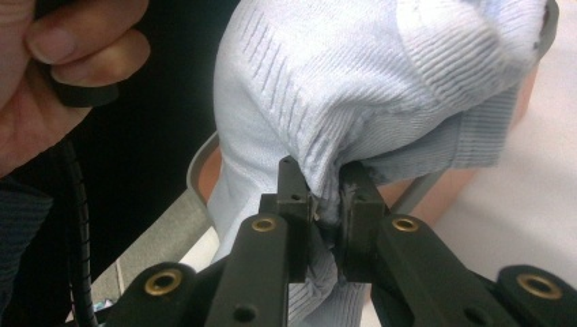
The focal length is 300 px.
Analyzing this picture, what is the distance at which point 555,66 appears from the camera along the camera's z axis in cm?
24.9

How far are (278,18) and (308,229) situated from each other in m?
0.066

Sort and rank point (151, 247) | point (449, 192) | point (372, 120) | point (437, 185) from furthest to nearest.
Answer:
point (151, 247) → point (449, 192) → point (437, 185) → point (372, 120)

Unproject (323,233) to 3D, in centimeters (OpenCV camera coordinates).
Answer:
(1.1, 2.2, 9.2)

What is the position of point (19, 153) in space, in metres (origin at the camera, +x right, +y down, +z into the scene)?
(-0.115, -0.004, 0.126)

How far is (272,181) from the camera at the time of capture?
12.0cm

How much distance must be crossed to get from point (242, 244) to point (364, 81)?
52mm

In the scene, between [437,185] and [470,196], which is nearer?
[437,185]

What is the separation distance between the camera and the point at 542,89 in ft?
0.801

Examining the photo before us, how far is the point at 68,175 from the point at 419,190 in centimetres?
18.9

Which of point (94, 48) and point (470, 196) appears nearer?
point (94, 48)

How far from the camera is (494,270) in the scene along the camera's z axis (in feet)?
0.651

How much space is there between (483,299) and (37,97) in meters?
0.164

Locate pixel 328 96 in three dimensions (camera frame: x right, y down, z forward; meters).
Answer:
(0.011, -0.018, 0.081)

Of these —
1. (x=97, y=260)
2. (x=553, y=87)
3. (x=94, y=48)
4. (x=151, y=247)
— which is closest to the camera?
(x=94, y=48)

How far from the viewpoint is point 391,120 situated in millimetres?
84

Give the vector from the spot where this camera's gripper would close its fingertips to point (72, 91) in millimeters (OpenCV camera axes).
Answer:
(-101, -37, 14)

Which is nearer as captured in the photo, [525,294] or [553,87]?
[525,294]

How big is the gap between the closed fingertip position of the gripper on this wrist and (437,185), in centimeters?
11.7

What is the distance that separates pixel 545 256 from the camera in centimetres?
18.9

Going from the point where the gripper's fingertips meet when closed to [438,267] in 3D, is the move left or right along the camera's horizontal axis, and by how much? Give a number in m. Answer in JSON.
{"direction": "right", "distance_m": 0.020}

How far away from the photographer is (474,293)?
5.0 cm

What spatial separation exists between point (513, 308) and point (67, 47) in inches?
5.75

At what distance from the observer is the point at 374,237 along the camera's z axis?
0.078m

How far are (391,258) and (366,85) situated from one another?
4.4cm

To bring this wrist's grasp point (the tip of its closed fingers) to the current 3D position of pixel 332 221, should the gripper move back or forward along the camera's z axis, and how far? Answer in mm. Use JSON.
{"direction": "back", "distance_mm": 22}

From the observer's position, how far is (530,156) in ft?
0.732
